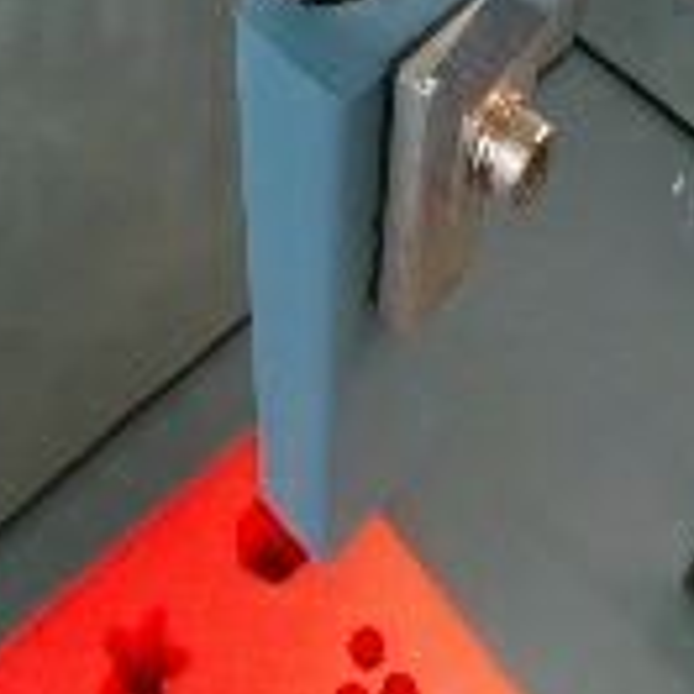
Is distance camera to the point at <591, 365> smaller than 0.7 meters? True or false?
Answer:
True.
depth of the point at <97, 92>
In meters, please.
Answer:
0.430
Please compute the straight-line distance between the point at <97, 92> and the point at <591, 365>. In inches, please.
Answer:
11.8
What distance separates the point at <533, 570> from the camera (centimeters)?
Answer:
41.9
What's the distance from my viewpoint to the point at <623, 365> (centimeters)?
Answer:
48.7
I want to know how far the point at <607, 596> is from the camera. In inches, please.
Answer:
16.3
